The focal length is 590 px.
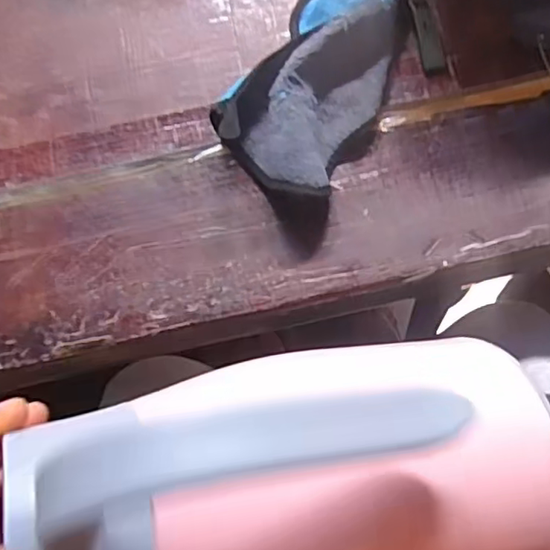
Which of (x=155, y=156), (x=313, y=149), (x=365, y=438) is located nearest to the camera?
(x=365, y=438)

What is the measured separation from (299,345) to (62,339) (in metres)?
0.49

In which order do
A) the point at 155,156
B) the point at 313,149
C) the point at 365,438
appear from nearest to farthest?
the point at 365,438 < the point at 313,149 < the point at 155,156

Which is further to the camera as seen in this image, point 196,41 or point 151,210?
point 196,41

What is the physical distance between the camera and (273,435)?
20.0 cm

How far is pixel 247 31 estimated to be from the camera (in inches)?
19.23

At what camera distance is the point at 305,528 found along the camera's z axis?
213 millimetres

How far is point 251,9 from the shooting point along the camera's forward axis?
493 millimetres

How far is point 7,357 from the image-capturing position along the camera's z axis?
0.43 meters

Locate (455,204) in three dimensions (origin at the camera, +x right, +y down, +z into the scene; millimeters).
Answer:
(132, -51, 414)

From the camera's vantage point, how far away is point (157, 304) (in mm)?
425

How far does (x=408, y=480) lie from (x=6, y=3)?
19.72 inches

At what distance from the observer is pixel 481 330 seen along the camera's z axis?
511 millimetres

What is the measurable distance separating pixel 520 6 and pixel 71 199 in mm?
375

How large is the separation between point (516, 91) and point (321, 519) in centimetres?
36.2

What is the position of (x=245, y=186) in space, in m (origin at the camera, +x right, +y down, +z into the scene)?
(-0.018, -0.063, 0.443)

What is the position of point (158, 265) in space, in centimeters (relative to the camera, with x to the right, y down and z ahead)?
(-7.9, -0.5, 43.4)

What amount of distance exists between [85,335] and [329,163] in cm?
21.1

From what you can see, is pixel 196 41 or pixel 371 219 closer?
pixel 371 219

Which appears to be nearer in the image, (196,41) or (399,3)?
(399,3)

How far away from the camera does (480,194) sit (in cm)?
41.4

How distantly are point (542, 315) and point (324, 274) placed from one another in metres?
0.21

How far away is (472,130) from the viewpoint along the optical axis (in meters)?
0.43
